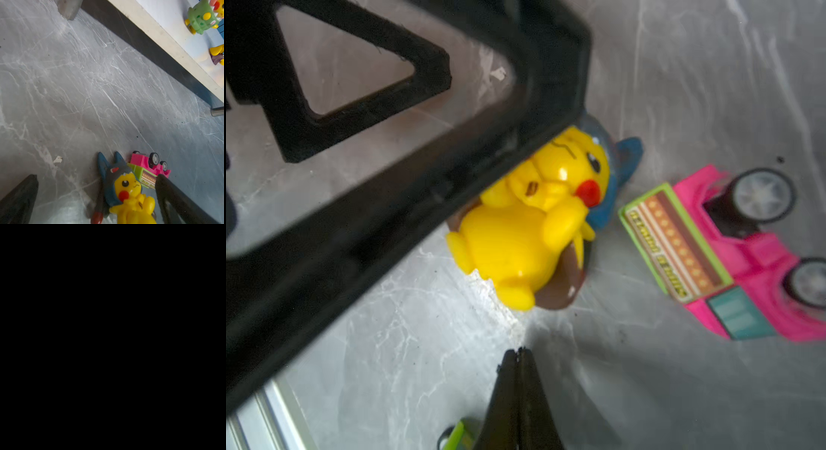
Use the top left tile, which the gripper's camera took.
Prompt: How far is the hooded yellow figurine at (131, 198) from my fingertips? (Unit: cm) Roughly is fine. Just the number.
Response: 4

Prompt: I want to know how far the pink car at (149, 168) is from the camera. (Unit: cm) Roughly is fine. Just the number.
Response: 14

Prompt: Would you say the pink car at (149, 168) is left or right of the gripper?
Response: right

